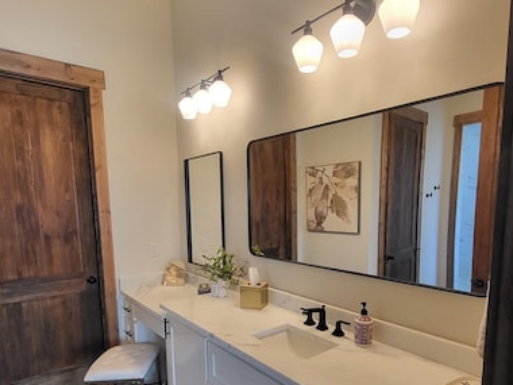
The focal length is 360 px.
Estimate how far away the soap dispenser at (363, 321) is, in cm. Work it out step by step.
Edge pixels: (363, 301), (363, 345)
Physical span: about 18.9 cm
Span in the image = 345 - 301 = 44 px
Distance = focal length * physical span / span in the image = 360 * 18.9 / 44 = 154.6 cm
